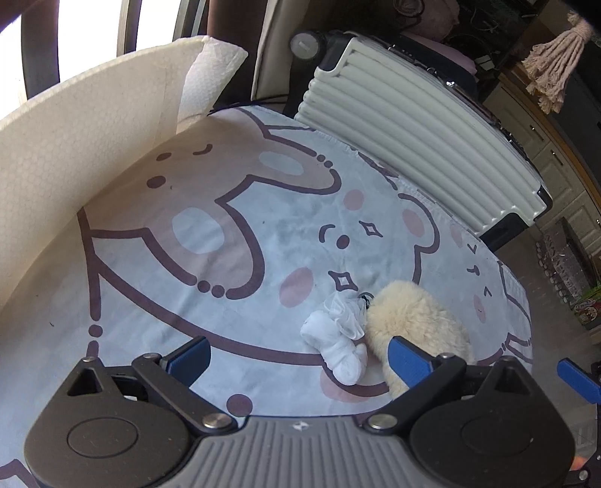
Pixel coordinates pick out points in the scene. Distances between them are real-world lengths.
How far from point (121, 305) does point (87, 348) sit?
2.07 inches

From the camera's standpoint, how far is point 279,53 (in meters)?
0.347

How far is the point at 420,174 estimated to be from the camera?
433 millimetres

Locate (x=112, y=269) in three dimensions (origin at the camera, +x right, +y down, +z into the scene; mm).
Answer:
(-181, -5, 229)

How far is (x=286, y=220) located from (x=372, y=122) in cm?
24.0

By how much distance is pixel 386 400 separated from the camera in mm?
253

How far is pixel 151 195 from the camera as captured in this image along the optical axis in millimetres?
281

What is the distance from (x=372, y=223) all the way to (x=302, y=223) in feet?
0.352

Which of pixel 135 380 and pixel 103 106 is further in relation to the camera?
pixel 103 106

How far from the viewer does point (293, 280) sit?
285mm

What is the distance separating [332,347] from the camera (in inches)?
9.20

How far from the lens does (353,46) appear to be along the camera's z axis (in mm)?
305

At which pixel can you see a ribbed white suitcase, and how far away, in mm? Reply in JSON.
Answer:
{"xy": [413, 143], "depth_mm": 396}

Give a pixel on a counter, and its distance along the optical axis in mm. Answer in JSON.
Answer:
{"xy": [158, 300], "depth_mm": 230}

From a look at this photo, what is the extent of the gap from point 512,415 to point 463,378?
0.105ft

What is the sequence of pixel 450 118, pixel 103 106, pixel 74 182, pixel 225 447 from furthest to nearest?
1. pixel 450 118
2. pixel 74 182
3. pixel 103 106
4. pixel 225 447

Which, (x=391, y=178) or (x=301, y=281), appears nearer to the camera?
(x=301, y=281)

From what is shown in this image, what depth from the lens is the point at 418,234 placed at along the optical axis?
399 mm

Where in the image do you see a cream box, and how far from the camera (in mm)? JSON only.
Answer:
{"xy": [75, 143], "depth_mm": 179}

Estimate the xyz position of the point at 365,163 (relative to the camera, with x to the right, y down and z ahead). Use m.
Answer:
(0.108, -0.183, 0.427)
